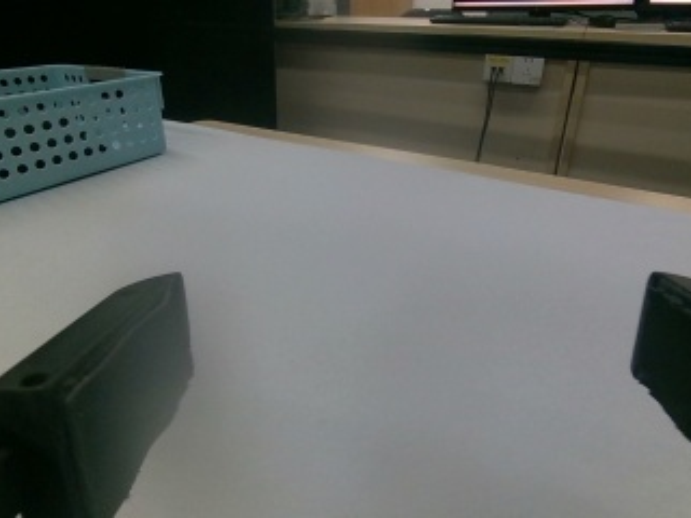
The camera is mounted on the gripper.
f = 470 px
1. How far away does the basket seen at 29,119 sit from the point where this was shot?
A) 16.1 inches
B) 10.4 inches
A)
2. Please report the distance between the lens and point 400,141.
A) 21.9 inches
B) 12.6 inches
C) 65.6 inches
D) 37.9 inches
C)
3. farther from camera: point 430,102 or point 292,372?
A) point 430,102
B) point 292,372
A)
4. In terms of distance to the camera, which is greater: point 491,488 or point 422,89?
A) point 422,89
B) point 491,488
A)
5. Depth reading at point 527,419?
A) 7.7 inches
B) 4.6 inches
C) 2.7 inches
D) 13.0 inches
A)
6. I'd like the distance from the camera to point 74,42.
A) 51.5 inches
B) 25.7 inches
A)
